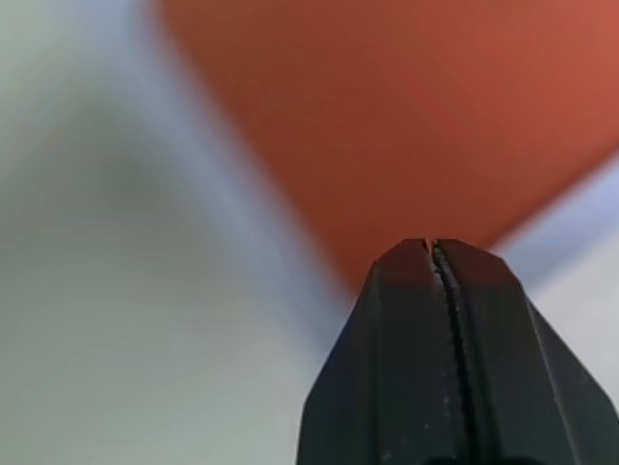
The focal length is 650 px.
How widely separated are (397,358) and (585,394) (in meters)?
0.019

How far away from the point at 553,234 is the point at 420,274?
0.129 feet

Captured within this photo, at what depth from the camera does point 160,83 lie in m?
0.112

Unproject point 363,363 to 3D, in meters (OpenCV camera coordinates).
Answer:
(0.006, 0.014, 0.069)

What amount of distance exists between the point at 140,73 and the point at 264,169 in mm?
27

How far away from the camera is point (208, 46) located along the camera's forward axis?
0.113m

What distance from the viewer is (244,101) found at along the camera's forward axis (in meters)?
0.110

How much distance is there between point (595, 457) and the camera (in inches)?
2.30

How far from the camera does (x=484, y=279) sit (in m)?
0.076

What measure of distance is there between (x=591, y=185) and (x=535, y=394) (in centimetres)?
5.7

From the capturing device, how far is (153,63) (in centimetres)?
11.2

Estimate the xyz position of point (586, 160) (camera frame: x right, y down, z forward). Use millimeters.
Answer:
(48, -12, 108)

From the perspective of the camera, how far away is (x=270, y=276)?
10.5cm

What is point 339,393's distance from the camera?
0.218ft

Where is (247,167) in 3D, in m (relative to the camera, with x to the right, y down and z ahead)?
(-0.010, -0.011, 0.108)

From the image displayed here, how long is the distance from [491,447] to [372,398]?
0.040ft

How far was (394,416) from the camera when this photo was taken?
0.199 ft
